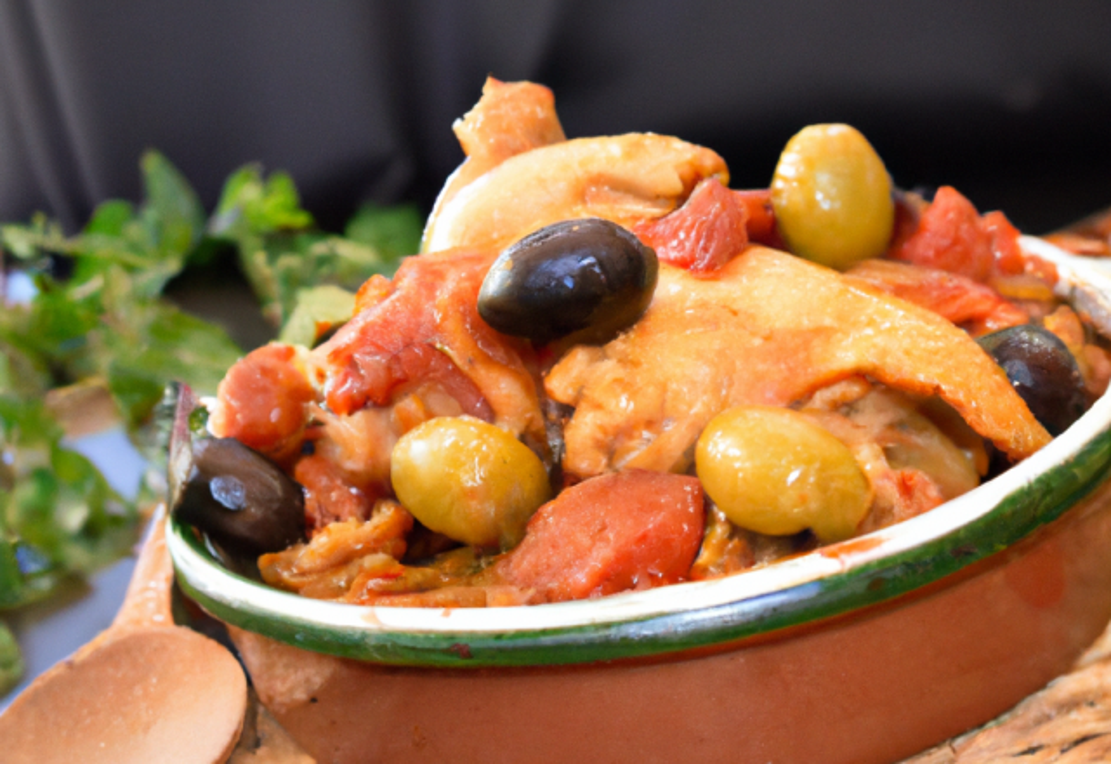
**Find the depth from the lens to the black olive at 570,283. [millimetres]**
214

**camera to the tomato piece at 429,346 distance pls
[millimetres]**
231

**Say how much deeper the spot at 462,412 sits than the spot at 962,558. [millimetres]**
41

